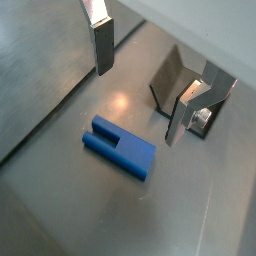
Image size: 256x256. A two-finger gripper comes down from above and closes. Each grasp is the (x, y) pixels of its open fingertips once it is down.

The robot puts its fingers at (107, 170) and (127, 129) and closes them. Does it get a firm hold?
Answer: Yes

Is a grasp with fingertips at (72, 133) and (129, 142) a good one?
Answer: No

